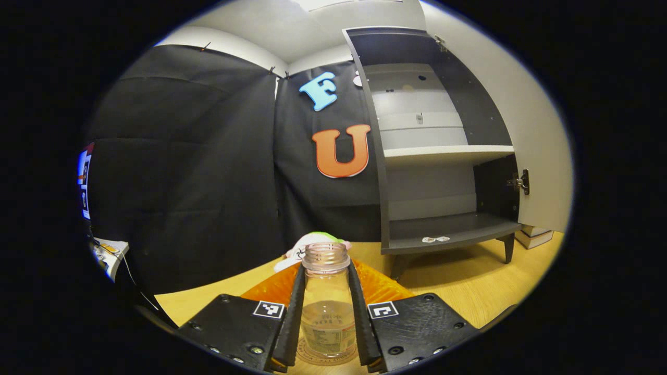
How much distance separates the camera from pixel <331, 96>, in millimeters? 842mm
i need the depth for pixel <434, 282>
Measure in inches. 11.2in
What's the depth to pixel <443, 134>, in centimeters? 47.7cm
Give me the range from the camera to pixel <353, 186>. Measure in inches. 29.2in
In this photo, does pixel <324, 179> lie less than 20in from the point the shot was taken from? no
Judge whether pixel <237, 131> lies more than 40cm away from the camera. yes
